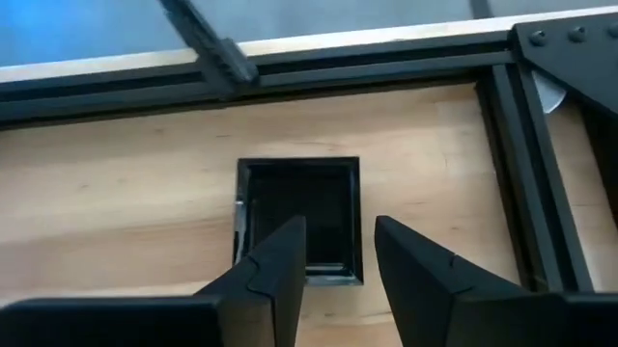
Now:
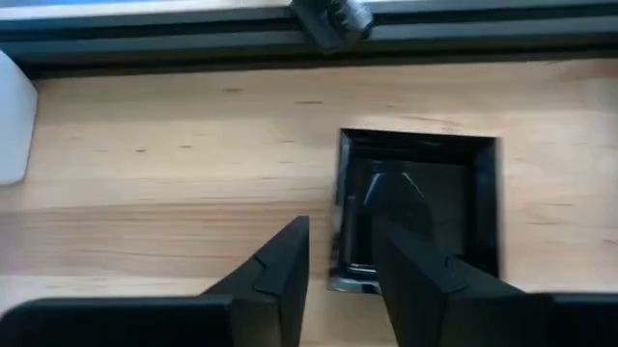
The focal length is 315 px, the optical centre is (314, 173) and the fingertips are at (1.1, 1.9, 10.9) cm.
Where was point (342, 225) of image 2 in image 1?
[245, 234]
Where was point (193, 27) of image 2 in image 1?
[122, 84]
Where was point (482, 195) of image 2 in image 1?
[351, 202]
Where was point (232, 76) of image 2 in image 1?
[157, 119]
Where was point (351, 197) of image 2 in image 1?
[251, 212]
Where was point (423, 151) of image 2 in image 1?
[306, 171]
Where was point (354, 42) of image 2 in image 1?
[248, 88]
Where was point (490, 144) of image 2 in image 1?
[355, 161]
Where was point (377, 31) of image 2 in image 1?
[264, 79]
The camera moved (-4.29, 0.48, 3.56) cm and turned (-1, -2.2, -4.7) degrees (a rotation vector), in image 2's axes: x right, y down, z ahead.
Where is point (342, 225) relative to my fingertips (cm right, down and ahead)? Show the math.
Match in image 1: (245, 234)
Lens distortion: small
Corrected for the turn = (245, 234) rotated by (1, 2.2, 4.7) degrees = (253, 223)
Parallax in x = 253 - 342 = -89 px
Pixels from centre = 253 - 314 = -61 px
Depth = (focal length × move right - pixels from centre × move ahead) / parallax = (315 × (-4.29) - (-61) × 3.56) / (-89) = (-1351.35 - (-217.16)) / (-89) = -1134.19 / (-89) = 12.7 cm
Right of the camera = (x - centre x) × depth / focal length = (342 - 314) × 12.7 / 315 = 1.1 cm
Down from the camera = (y - centre y) × depth / focal length = (225 - 173) × 12.7 / 315 = 2.1 cm
From the fingertips = (right, down, depth) - fingertips = (1.1, 2.1, 12.7) - (1.1, 1.9, 10.9) = (0.0, 0.2, 1.8) cm
Between the fingers? no
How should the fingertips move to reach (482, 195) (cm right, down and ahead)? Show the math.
Match in image 1: (351, 202)
Lens distortion: small
Corrected for the turn = (351, 202) rotated by (1, 2.2, 4.7) degrees = (361, 200)
Parallax in x = 361 - 482 = -121 px
Pixels from centre = 361 - 314 = 47 px
Depth = (focal length × move right - pixels from centre × move ahead) / parallax = (315 × (-4.29) - 47 × 3.56) / (-121) = (-1351.35 - 167.32) / (-121) = -1518.67 / (-121) = 12.6 cm
Right of the camera = (x - centre x) × depth / focal length = (482 - 314) × 12.6 / 315 = 6.7 cm
Down from the camera = (y - centre y) × depth / focal length = (195 - 173) × 12.6 / 315 = 0.9 cm
From the fingertips = (right, down, depth) - fingertips = (6.7, 0.9, 12.6) - (1.1, 1.9, 10.9) = (5.6, -1.0, 1.7) cm
Between the fingers? no
